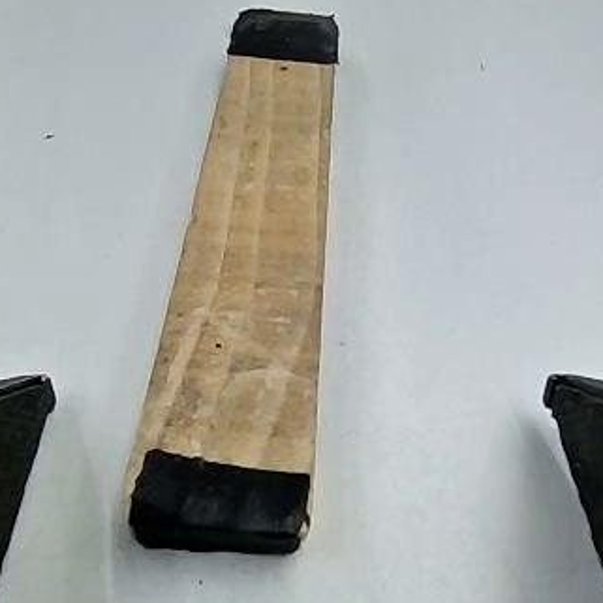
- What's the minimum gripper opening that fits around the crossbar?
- 2.7 cm
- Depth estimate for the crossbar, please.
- 10.7 cm
